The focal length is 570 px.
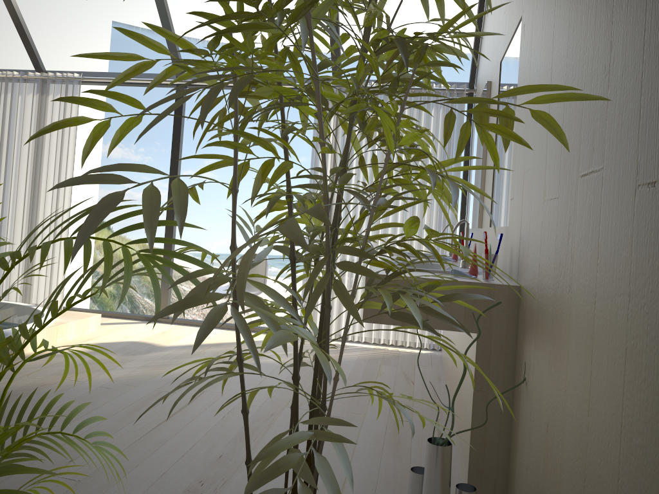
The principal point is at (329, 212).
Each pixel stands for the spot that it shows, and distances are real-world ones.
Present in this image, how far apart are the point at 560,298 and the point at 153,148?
1406 cm

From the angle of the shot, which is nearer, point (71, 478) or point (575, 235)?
point (575, 235)

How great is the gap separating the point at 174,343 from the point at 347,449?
2.11 metres

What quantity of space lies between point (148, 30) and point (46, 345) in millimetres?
14511

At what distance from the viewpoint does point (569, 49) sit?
147 centimetres

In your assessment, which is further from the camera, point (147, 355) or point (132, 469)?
point (147, 355)

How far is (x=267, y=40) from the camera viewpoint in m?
0.89

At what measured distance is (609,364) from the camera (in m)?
1.02

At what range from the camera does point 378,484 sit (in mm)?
2086

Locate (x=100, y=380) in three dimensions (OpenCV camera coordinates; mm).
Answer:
(-1251, 917, 3115)

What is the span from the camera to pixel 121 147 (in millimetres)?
14049

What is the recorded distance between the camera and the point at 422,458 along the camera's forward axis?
2.36 m

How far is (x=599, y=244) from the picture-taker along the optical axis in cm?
112

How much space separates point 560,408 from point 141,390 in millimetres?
2302

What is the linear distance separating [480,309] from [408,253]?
200 centimetres

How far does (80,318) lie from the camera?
13.7ft

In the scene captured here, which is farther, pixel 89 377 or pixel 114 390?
pixel 114 390

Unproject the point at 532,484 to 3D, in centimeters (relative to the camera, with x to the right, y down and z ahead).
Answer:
(56, 74, 156)

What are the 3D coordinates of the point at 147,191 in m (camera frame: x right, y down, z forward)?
(-0.23, -0.03, 0.71)

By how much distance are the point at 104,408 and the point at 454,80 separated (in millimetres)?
13291

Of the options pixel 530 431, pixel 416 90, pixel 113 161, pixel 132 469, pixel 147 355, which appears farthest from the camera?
pixel 113 161

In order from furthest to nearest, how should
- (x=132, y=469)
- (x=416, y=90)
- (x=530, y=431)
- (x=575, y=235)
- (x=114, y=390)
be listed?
1. (x=416, y=90)
2. (x=114, y=390)
3. (x=132, y=469)
4. (x=530, y=431)
5. (x=575, y=235)

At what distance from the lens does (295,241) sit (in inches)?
23.4
